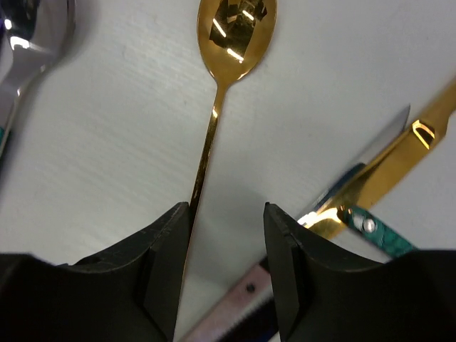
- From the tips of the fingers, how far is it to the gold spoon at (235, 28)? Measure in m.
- 0.096 m
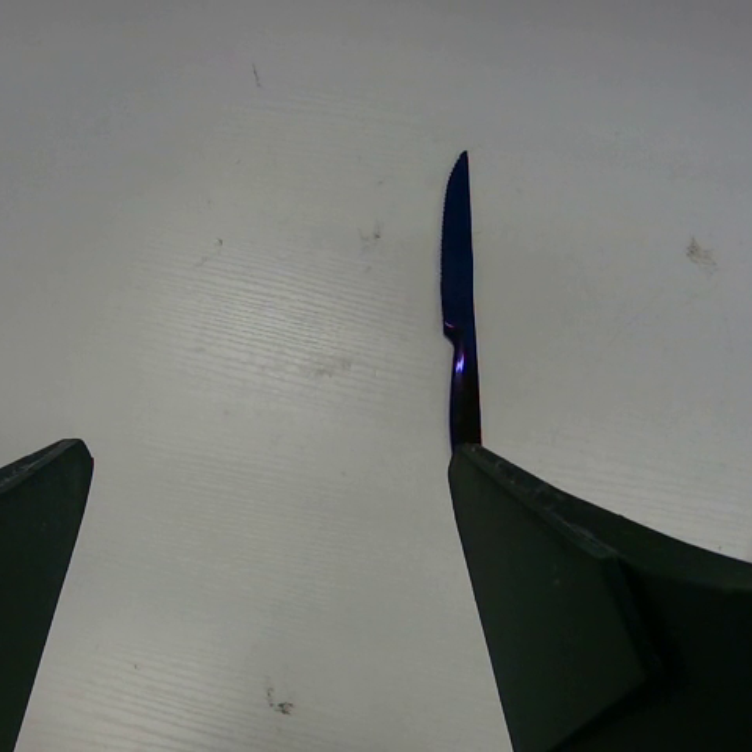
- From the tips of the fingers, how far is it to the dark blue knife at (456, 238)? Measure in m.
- 0.262 m
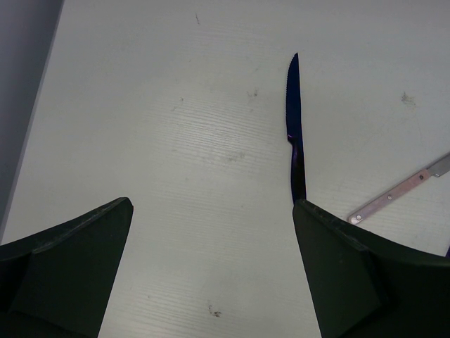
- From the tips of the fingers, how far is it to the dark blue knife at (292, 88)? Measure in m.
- 0.256 m
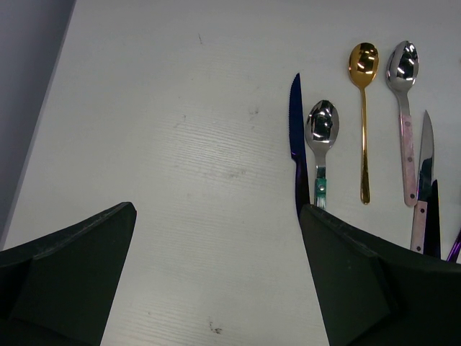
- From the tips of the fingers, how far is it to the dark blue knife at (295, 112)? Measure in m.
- 0.256 m
